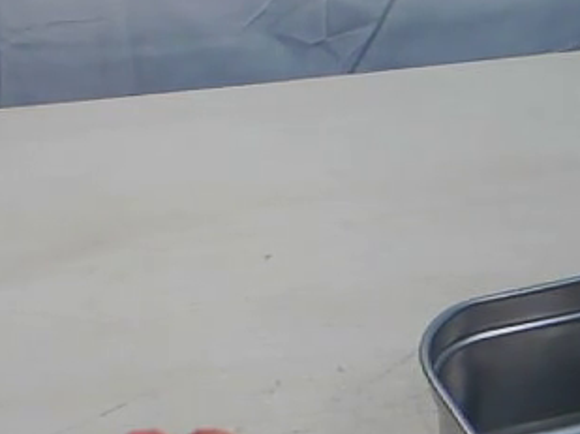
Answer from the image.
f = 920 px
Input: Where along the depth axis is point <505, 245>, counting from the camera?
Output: 49.0 centimetres
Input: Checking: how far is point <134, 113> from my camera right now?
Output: 64.1 centimetres
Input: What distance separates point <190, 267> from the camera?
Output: 47.5 centimetres
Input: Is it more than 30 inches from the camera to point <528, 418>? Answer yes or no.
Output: no
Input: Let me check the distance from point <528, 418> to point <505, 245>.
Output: 13.8 centimetres
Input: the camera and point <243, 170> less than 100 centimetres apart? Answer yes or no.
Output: yes
